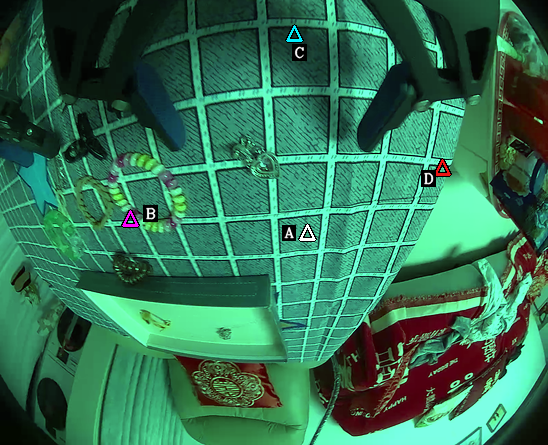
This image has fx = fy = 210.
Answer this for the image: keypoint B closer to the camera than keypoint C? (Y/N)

N

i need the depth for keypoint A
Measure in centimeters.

about 16.5 centimeters

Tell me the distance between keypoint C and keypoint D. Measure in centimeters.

about 14.4 centimeters

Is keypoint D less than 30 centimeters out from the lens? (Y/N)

Y

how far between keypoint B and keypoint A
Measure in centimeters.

about 15.4 centimeters

